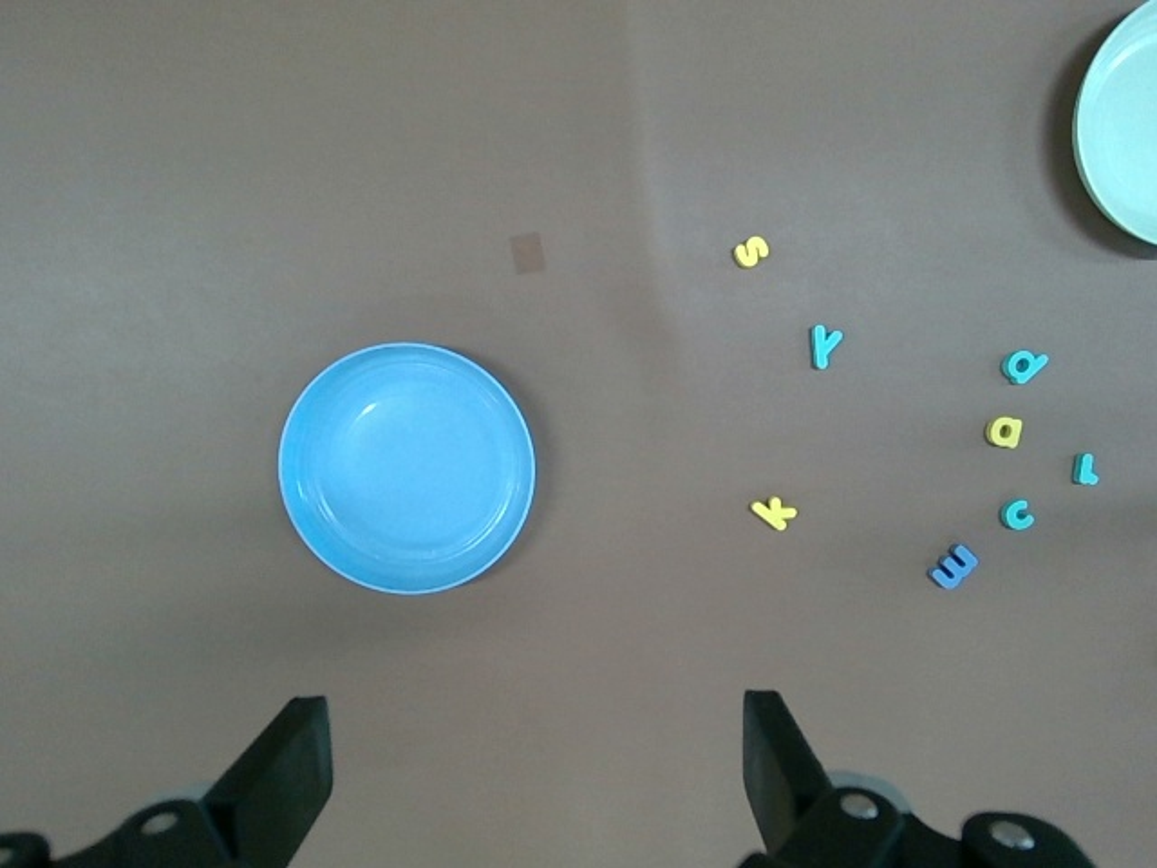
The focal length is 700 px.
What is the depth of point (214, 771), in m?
0.59
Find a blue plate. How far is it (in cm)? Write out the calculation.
Location: (407, 469)
Edges: (279, 468), (536, 468)
Apparent span = 536 - 279 = 257 px
True span ≈ 19.8 cm
Depth = focal length × true span / apparent span = 700 × 19.8 / 257 = 53.9 cm
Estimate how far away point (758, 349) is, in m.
0.57
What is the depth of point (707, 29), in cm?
54.0
